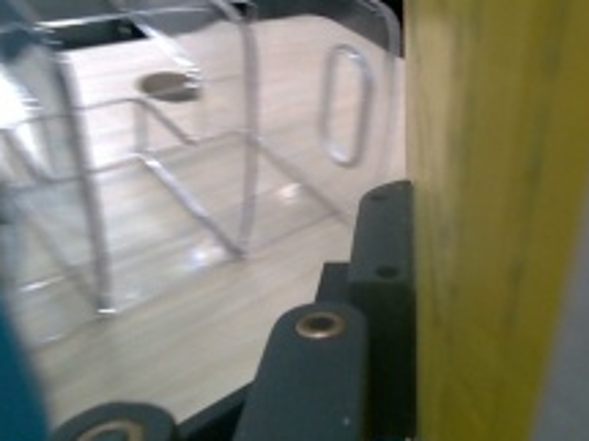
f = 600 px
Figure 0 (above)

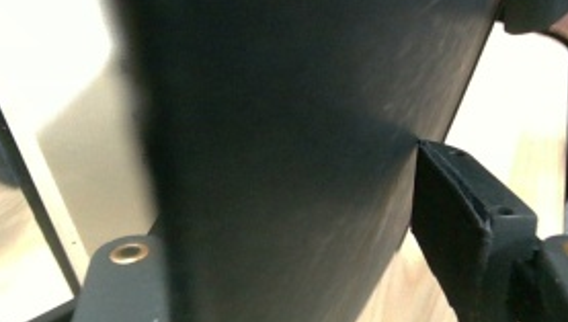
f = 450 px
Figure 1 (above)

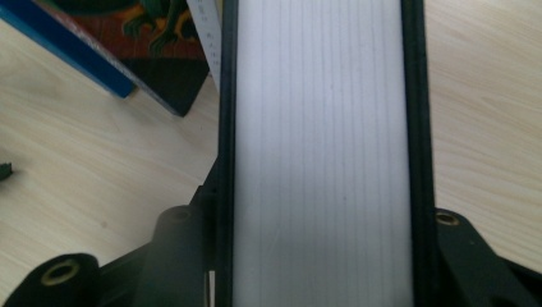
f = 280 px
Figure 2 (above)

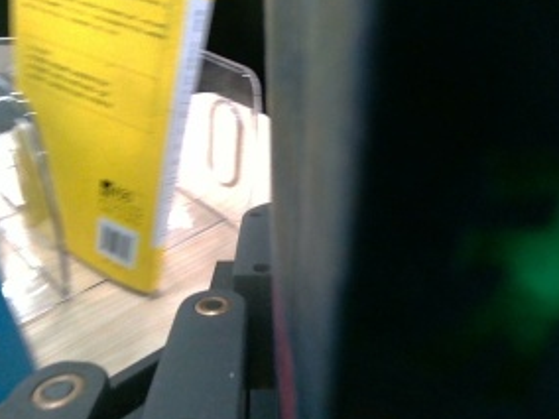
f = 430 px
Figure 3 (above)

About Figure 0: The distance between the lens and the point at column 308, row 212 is 40 cm.
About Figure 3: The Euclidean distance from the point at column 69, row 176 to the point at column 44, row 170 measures 7 cm.
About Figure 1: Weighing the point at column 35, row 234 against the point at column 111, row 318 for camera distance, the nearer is the point at column 111, row 318.
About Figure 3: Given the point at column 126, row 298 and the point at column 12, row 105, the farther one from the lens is the point at column 126, row 298.
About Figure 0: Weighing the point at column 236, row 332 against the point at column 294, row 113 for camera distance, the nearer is the point at column 236, row 332.
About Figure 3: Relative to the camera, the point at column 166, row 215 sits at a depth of 29 cm.
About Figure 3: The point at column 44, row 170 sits 24 cm from the camera.
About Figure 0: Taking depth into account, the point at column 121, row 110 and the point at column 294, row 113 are 14 cm apart.
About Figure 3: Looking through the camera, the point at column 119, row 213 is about 29 cm away.
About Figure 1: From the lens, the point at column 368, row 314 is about 21 cm away.
